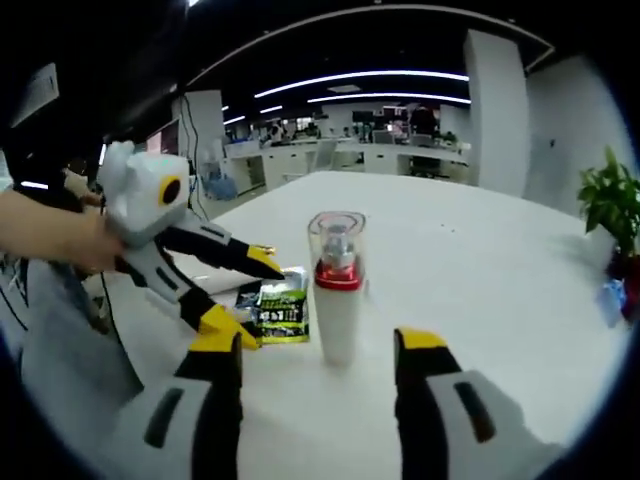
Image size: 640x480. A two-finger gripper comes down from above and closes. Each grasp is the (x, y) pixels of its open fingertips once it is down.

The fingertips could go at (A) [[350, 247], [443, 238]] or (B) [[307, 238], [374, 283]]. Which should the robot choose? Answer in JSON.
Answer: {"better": "B", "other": "finger_hits_object"}

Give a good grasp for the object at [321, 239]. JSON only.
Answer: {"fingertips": [[298, 255], [374, 260]]}

